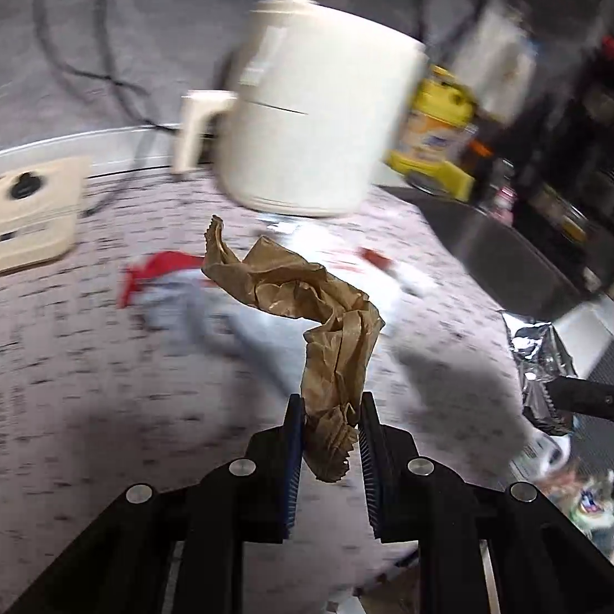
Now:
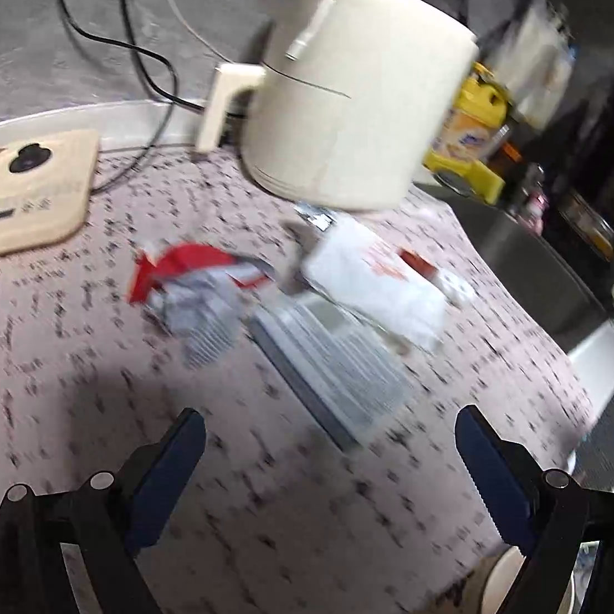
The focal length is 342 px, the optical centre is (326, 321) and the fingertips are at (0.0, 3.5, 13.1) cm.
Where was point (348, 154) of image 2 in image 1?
[309, 166]
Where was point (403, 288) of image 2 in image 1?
[358, 282]
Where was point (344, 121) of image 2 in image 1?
[303, 136]
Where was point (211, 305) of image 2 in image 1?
[186, 304]
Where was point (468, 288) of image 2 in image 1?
[430, 280]
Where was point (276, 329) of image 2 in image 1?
[242, 322]
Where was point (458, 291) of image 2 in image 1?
[418, 283]
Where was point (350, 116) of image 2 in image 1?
[308, 131]
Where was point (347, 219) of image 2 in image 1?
[310, 224]
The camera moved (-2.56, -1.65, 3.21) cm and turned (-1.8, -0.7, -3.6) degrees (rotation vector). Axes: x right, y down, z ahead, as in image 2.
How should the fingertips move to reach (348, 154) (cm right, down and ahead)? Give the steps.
Match in image 1: (309, 166)
Lens distortion: too large to triangulate
Estimated depth ≈ 30.7 cm
Right of the camera ≈ 2.1 cm
Down from the camera ≈ -16.3 cm
From the fingertips = (right, down, depth) − fingertips = (2.1, -16.3, 30.7) − (0.0, 3.5, 13.1) = (2.1, -19.8, 17.6) cm
Between the fingers? no
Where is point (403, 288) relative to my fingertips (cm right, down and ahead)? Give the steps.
Match in image 1: (358, 282)
Lens distortion: small
Without the rotation = (358, 282) rotated by (1.8, 0.7, 3.6) degrees = (365, 273)
Shift in x = 365 − 403 = -38 px
Pixels from centre = 365 − 326 = 39 px
Depth = (focal length × move right − pixels from centre × move ahead) / shift = (342 × (-2.56) − 39 × 3.21) / (-38) = (-875.52 − 125.19) / (-38) = -1000.71 / (-38) = 26.3 cm
Right of the camera = (x − centre x) × depth / focal length = (403 − 326) × 26.3 / 342 = 5.9 cm
Down from the camera = (y − centre y) × depth / focal length = (288 − 321) × 26.3 / 342 = -2.5 cm
From the fingertips = (right, down, depth) − fingertips = (5.9, -2.5, 26.3) − (0.0, 3.5, 13.1) = (5.9, -6.0, 13.2) cm
Between the fingers? no
